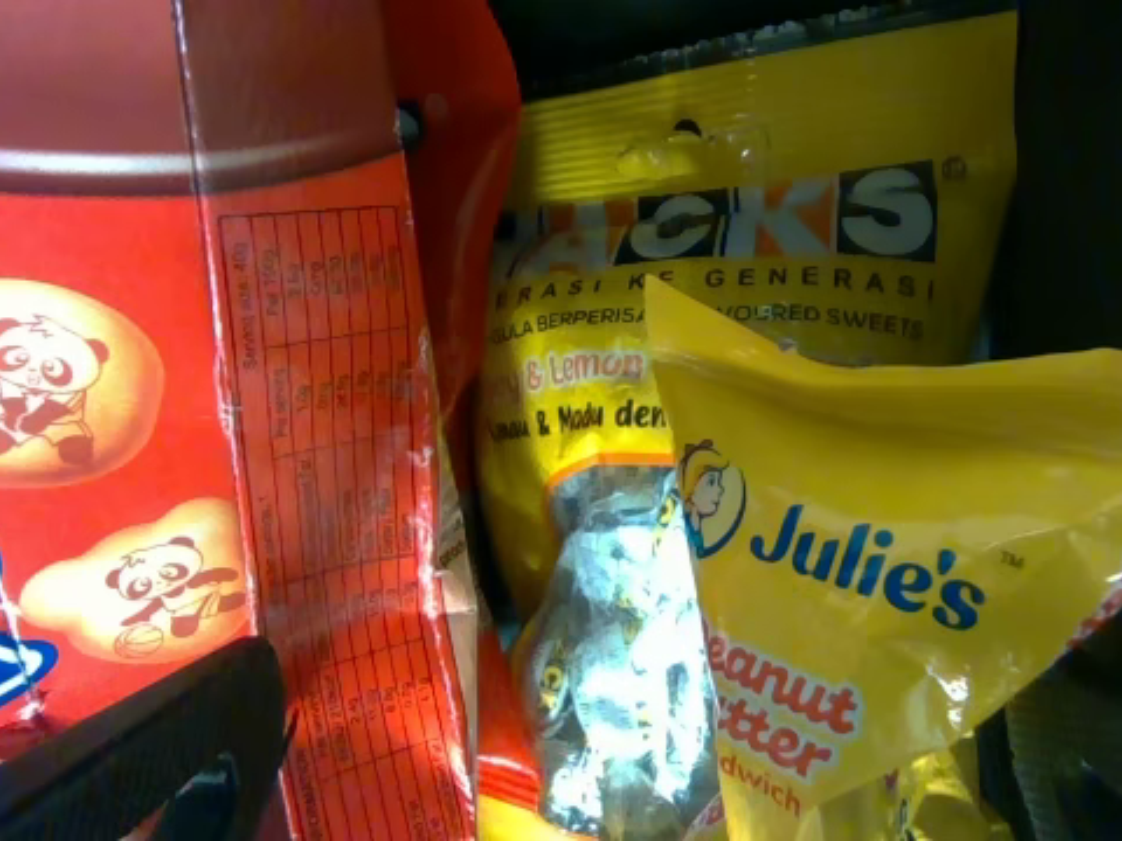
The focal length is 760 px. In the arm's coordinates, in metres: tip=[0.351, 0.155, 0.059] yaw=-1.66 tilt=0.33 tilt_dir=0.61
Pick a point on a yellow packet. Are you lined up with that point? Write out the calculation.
Yellow packet: pixel (936, 510)
Where the gripper would land: (667, 619)
Offset right in the image ≈ 0.031 m
Offset up in the image ≈ 0.030 m
Image right, in the arm's axes = (cos(yaw), sin(yaw)) = (cos(-1.66), sin(-1.66)) = (-0.089, -0.996)
Image up, in the arm's axes = (-sin(yaw), cos(yaw)) = (0.996, -0.089)
Move = offset right × image right + offset up × image up = 0.031 × (-0.089, -0.996) + 0.030 × (0.996, -0.089) = (0.027, -0.034) m
New position = tip + move = (0.351, 0.155) + (0.027, -0.034) = (0.378, 0.121) m
Length of the move = √(0.027² + (-0.034)²) = 0.043 m
Lined up (within 0.02 m)? 0.043 ≥ 0.02, so no
